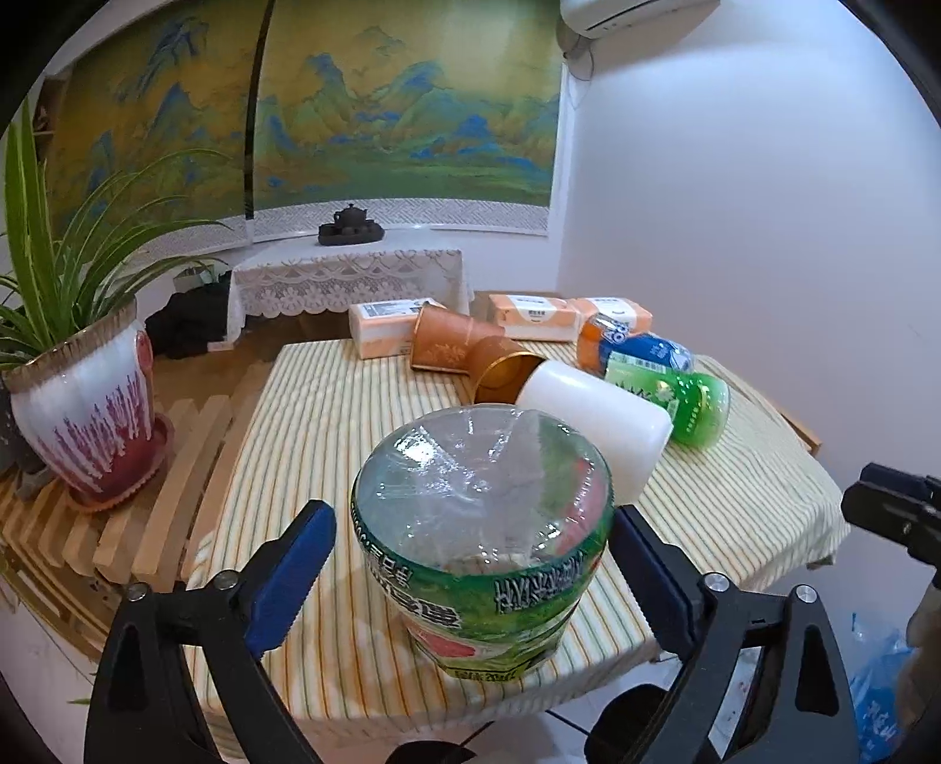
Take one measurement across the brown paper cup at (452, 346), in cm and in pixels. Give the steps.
Physical size ≈ 5.9 cm
Edge pixels: (445, 371), (463, 315)
Apparent size = √((463 - 445)² + (371 - 315)²) = 59 px
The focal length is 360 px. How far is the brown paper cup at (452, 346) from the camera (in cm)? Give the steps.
Distance = focal length × physical size / apparent size = 360 × 5.9 / 59 = 36.0 cm
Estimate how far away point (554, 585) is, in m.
0.082
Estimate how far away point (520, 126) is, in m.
1.416
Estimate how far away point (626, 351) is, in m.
0.359
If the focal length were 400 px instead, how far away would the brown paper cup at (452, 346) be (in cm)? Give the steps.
Distance = focal length × physical size / apparent size = 400 × 5.9 / 59 = 40.0 cm
